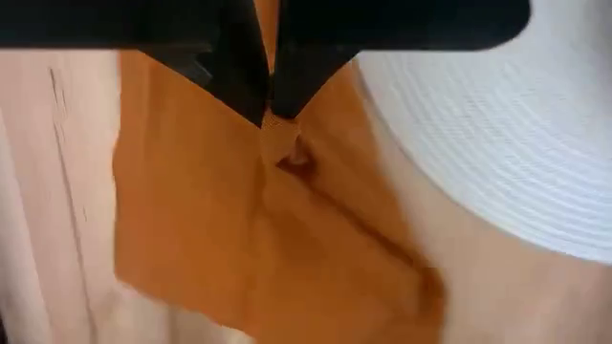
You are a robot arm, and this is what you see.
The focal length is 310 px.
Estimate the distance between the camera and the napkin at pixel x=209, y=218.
213 millimetres
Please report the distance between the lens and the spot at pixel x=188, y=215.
215 millimetres
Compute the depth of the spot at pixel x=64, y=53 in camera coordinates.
207 millimetres
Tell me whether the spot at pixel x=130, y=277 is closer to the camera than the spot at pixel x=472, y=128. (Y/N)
N
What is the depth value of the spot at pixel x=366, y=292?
208 millimetres
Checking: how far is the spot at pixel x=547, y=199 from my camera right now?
179 millimetres
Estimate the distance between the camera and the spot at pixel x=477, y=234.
192 millimetres
